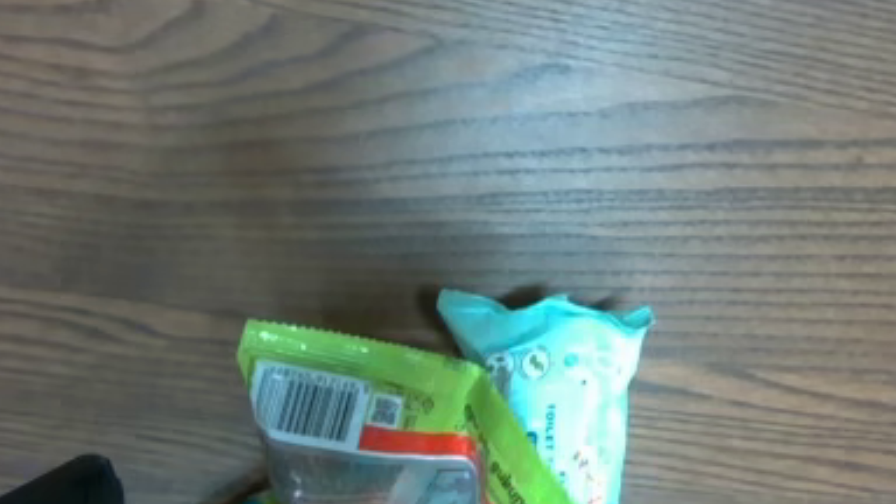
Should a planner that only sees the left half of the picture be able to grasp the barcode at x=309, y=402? yes
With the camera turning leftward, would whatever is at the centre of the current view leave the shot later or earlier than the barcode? earlier
